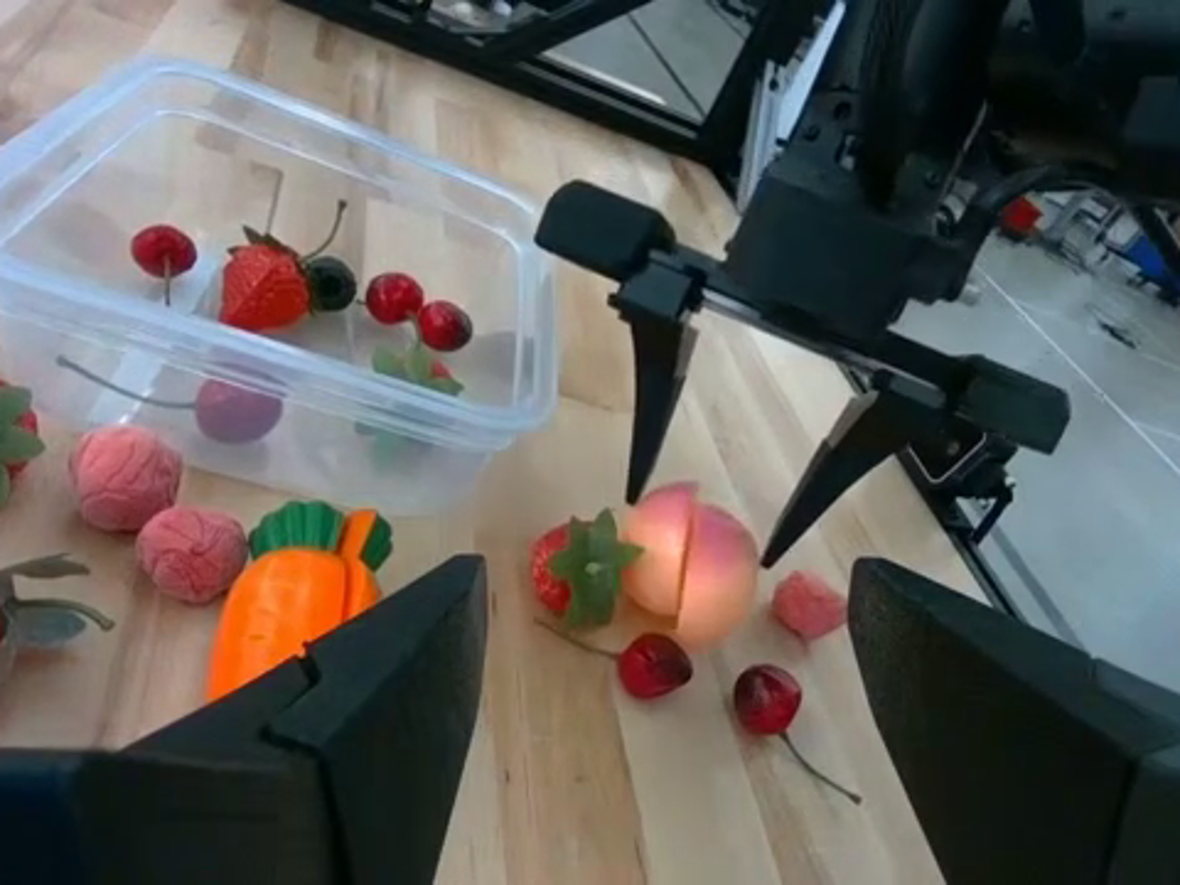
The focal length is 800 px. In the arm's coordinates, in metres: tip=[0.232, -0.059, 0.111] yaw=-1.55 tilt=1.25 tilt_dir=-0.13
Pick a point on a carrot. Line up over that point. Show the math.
Carrot: at (286, 598)
Where the gripper would land: below the image
Gap right in the image ≈ -0.051 m
Gap up in the image ≈ 0.053 m
Image right, in the arm's axes = (cos(yaw), sin(yaw)) = (cos(-1.55), sin(-1.55)) = (0.021, -1.000)
Image up, in the arm's axes = (-sin(yaw), cos(yaw)) = (1.000, 0.021)
Move = gap right × image right + gap up × image up = -0.051 × (0.021, -1.000) + 0.053 × (1.000, 0.021) = (0.052, 0.052) m
Target = tip + move = (0.232, -0.059) + (0.052, 0.052) = (0.284, -0.007) m
Distance to move = √(0.052² + 0.052²) = 0.074 m
Lined up before moving (within 0.02 m)? 0.074 ≥ 0.02, so no
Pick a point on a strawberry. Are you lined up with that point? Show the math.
Strawberry: at (264, 281)
Where the gripper would land: below the image
Gap right in the image ≈ -0.103 m
Gap up in the image ≈ 0.208 m
Image right, in the arm's axes = (cos(yaw), sin(yaw)) = (cos(-1.55), sin(-1.55)) = (0.021, -1.000)
Image up, in the arm's axes = (-sin(yaw), cos(yaw)) = (1.000, 0.021)
Move = gap right × image right + gap up × image up = -0.103 × (0.021, -1.000) + 0.208 × (1.000, 0.021) = (0.206, 0.107) m
Target = tip + move = (0.232, -0.059) + (0.206, 0.107) = (0.438, 0.048) m
Distance to move = √(0.206² + 0.107²) = 0.232 m
Lined up (within 0.02 m)? 0.232 ≥ 0.02, so no
